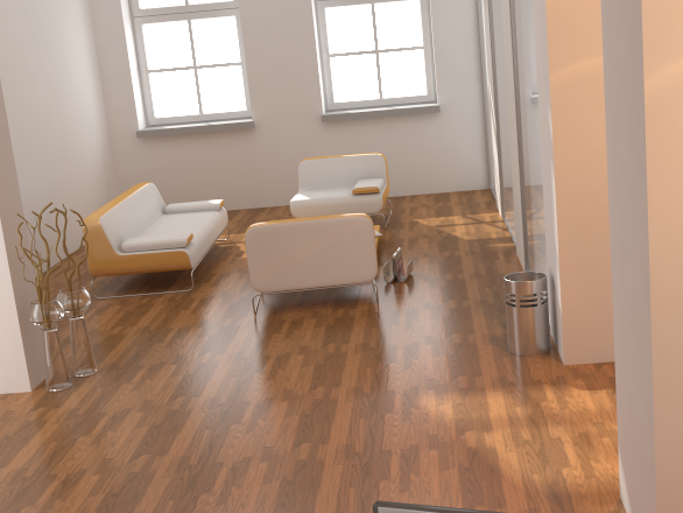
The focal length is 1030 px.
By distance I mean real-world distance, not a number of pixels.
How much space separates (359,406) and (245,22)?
7.07m

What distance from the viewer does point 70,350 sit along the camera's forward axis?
7070mm

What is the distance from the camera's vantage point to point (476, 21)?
1139cm

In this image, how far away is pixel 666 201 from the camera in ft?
10.4

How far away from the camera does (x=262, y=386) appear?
5.95 metres

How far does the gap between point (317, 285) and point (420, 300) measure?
2.44ft

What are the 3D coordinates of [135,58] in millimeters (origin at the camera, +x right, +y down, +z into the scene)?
(-2352, -2265, 12034)

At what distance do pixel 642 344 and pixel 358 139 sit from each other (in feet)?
28.0

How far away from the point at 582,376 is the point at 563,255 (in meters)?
0.66

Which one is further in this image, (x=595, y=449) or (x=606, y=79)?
(x=595, y=449)

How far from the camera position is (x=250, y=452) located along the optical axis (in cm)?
502

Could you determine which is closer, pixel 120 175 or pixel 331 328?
pixel 331 328

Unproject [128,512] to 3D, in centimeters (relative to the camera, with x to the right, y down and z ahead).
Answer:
(-92, 111, 453)

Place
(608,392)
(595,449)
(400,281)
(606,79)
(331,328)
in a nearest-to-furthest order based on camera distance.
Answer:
(606,79)
(595,449)
(608,392)
(331,328)
(400,281)

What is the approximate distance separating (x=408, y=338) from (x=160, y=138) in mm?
6216

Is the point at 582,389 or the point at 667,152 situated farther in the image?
the point at 582,389

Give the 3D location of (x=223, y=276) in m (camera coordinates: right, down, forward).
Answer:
(-0.99, 0.17, 8.76)

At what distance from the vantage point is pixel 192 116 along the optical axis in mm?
12176

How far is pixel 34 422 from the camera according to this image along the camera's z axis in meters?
5.76

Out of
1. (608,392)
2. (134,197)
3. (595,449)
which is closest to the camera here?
(595,449)

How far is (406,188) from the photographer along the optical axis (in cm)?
1186

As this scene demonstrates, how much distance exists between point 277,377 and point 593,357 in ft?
5.99

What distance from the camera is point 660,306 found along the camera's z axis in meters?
3.26
